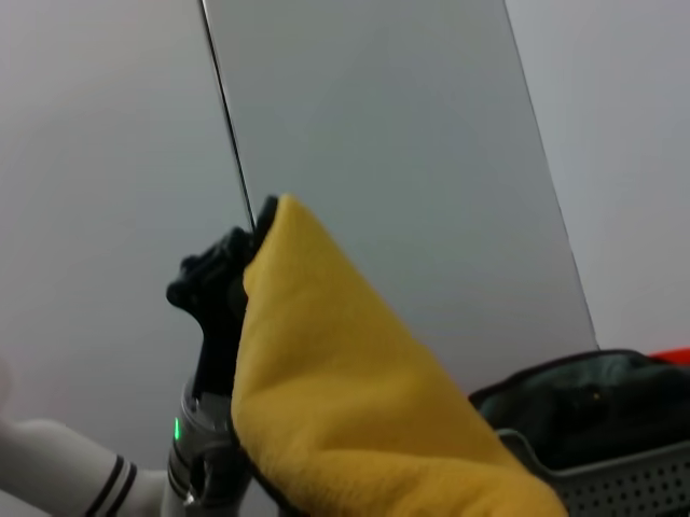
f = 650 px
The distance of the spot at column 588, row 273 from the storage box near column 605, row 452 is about 40.9 centimetres.
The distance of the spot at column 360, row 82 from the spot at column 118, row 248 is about 36.6 centimetres.
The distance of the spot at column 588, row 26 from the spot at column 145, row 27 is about 53.3 centimetres.
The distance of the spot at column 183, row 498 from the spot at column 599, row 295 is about 59.8 centimetres.
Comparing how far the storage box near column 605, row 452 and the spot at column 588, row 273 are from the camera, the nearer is the storage box near column 605, row 452.
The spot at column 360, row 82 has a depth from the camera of 84.7 centimetres.
